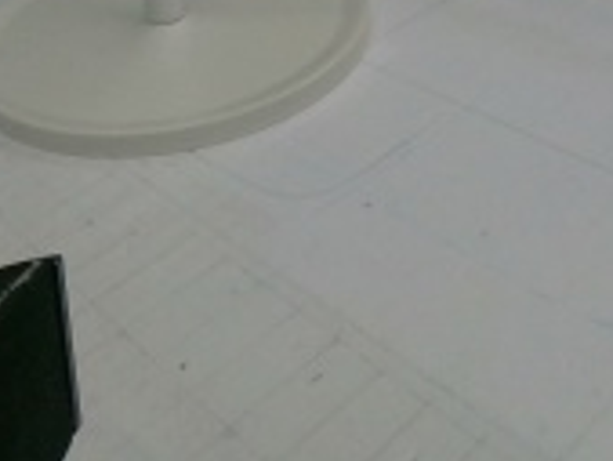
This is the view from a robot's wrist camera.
Prompt: Guess how far pixel column 262, row 281 is from the lens. Use meters. Round it. Answer in JSON.
Response: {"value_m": 0.28}

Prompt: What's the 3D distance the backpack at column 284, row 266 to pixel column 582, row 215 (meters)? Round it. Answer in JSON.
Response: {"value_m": null}

